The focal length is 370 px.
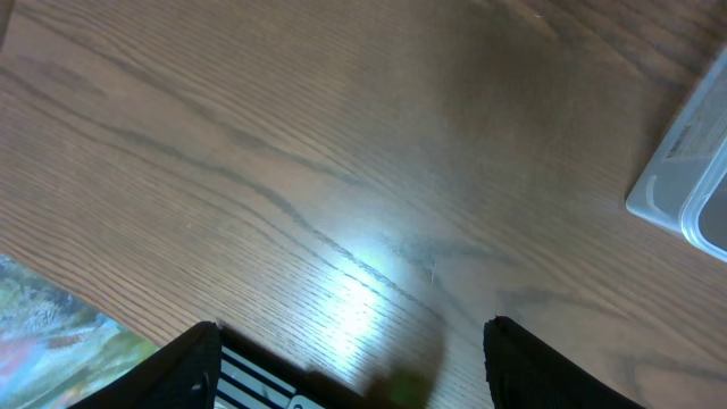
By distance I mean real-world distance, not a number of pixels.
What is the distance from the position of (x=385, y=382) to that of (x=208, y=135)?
0.298 m

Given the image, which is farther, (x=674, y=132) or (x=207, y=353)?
(x=674, y=132)

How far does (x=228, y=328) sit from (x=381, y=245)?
0.184m

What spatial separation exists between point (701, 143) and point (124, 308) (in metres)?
0.531

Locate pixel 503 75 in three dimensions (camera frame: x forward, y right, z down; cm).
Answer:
(31.2, 11.7, -11.0)

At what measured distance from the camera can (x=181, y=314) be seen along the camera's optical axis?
0.390 m

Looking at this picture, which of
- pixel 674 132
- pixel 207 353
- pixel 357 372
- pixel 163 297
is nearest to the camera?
pixel 207 353

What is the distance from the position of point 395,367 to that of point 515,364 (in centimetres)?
30.1

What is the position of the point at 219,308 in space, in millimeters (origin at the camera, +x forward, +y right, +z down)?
(381, -152, 107)

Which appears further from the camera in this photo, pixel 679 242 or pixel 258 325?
pixel 258 325

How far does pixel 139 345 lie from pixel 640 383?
548mm

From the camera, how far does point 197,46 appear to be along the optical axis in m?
0.355

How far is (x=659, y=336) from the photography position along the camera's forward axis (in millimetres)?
313

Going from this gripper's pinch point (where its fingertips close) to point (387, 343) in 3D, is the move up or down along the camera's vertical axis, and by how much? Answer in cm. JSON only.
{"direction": "down", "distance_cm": 9.9}

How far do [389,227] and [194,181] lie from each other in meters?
0.201

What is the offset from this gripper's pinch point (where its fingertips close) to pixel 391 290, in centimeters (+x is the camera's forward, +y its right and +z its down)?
(25.3, 2.5, 4.6)

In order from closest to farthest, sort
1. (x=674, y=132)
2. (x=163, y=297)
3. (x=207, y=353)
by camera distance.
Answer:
(x=207, y=353)
(x=674, y=132)
(x=163, y=297)

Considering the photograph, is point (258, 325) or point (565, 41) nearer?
point (565, 41)

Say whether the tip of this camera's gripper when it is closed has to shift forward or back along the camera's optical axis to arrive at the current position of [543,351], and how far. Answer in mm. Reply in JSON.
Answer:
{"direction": "back", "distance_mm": 22}

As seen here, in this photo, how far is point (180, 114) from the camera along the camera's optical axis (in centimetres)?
36.5

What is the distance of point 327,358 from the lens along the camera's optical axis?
1.204 feet

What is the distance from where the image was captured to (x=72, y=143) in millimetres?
389

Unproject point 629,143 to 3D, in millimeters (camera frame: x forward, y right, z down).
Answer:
(302, 218, -51)

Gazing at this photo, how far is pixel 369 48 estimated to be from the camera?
328mm

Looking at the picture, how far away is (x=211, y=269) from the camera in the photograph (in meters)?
0.378

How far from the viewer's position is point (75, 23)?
37.4 centimetres

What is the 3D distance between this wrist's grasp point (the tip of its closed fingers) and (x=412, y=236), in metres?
0.248
